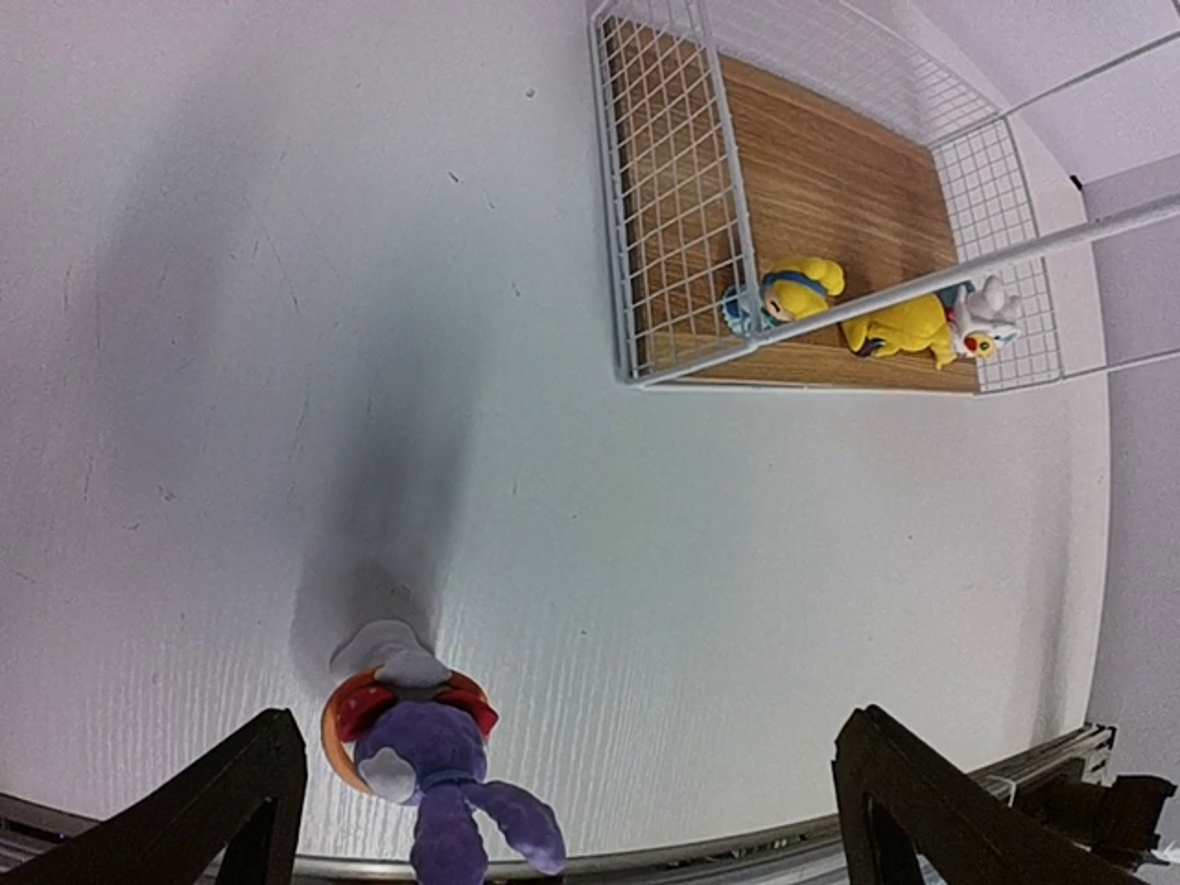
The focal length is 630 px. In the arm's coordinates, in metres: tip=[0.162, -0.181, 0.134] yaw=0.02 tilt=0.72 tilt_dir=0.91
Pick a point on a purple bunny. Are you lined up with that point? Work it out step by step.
Purple bunny: at (419, 756)
Going straight down, the gripper lands at: (389, 611)
Gap right in the image ≈ -0.010 m, ignoring height (the point only appears right of the landing spot because of the viewpoint)
Gap up in the image ≈ -0.026 m
Image right, in the arm's axes = (cos(yaw), sin(yaw)) = (cos(0.02), sin(0.02)) = (1.000, 0.020)
Image up, in the arm's axes = (-sin(yaw), cos(yaw)) = (-0.020, 1.000)
Move = gap right · image right + gap up · image up = -0.010 · (1.000, 0.020) + (-0.026) · (-0.020, 1.000) = (-0.009, -0.026) m
New position = tip + move = (0.162, -0.181) + (-0.009, -0.026) = (0.153, -0.207) m
Distance to move = √((-0.009)² + (-0.026)²) = 0.028 m
Lined up (within 0.02 m)? 0.028 ≥ 0.02, so no
